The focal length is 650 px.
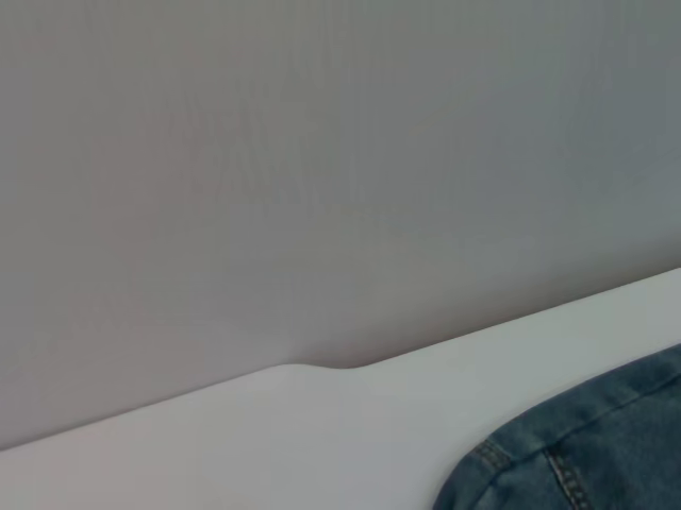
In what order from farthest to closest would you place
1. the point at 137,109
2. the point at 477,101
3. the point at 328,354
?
1. the point at 328,354
2. the point at 477,101
3. the point at 137,109

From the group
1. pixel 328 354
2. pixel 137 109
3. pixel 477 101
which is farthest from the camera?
pixel 328 354

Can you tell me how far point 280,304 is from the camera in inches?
16.14

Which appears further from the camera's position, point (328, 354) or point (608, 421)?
point (328, 354)

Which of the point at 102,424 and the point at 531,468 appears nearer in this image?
the point at 531,468

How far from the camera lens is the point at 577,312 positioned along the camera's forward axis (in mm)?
450

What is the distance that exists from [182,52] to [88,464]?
255mm

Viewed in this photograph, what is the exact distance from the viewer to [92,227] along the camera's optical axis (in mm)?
331

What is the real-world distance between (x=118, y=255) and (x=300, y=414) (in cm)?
15.1

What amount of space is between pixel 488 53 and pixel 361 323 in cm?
19.3

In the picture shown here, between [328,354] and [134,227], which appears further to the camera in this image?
[328,354]

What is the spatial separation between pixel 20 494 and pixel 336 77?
302mm

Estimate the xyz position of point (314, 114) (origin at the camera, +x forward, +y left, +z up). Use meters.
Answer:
(0.337, 0.010, 0.075)

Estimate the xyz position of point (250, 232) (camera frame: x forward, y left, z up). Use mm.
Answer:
(368, 47, 14)

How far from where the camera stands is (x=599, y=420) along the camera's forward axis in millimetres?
370

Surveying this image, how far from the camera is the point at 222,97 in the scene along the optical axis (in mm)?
315

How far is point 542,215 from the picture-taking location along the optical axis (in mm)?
435

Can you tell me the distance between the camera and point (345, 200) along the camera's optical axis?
1.234 ft

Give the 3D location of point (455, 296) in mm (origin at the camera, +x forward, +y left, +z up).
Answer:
(459, -87, -28)

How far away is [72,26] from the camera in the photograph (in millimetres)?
270

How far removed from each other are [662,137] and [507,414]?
0.679 feet

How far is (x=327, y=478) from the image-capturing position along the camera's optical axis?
371mm

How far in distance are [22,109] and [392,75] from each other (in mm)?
177
